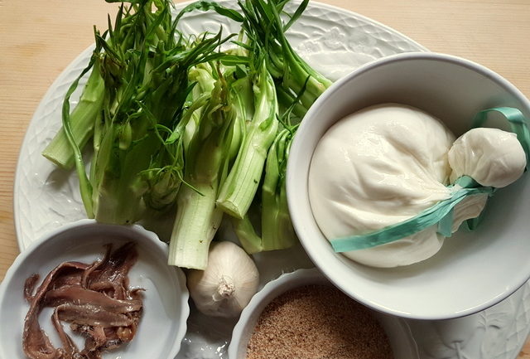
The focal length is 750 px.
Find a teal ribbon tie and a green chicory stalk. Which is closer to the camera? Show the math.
Teal ribbon tie: at (445, 205), depth ~ 46.5 cm
Green chicory stalk: at (203, 181), depth ~ 52.6 cm
Compare the depths: 46.5 < 52.6
Closer: teal ribbon tie
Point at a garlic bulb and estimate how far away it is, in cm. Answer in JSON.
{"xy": [224, 281], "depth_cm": 50.8}
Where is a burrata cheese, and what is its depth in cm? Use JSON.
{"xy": [381, 180], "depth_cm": 47.1}
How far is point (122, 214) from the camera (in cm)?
52.1
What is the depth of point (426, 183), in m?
0.477
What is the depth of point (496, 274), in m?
0.477
